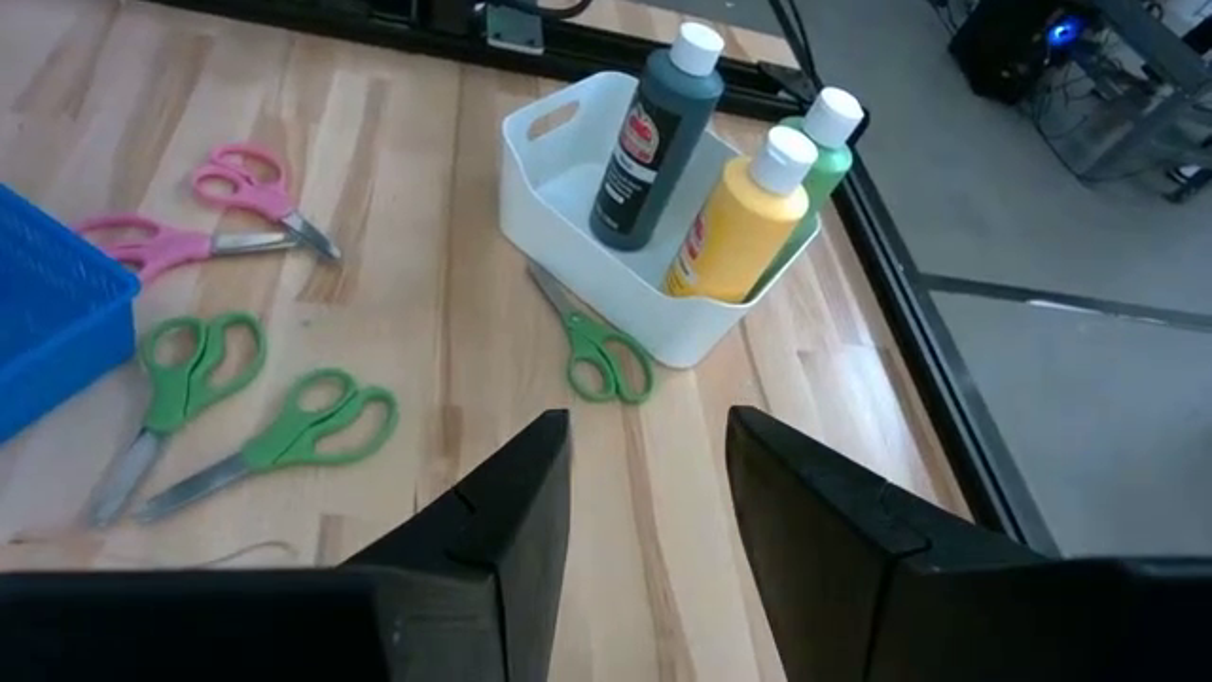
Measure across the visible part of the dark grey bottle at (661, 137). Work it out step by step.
Physical size ≈ 4.5 cm
Edges: (624, 120), (690, 151)
Size in the image = √((690 − 624)² + (151 − 120)²) = 73 px
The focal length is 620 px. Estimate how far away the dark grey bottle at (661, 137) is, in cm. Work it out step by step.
Depth = focal length × physical size ÷ size in the image = 620 × 4.5 ÷ 73 = 38.2 cm
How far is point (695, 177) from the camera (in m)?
0.465
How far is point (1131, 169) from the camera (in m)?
2.866
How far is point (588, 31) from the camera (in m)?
0.604
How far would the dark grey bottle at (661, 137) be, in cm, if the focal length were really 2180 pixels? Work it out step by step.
Depth = focal length × physical size ÷ size in the image = 2180 × 4.5 ÷ 73 = 134.4 cm
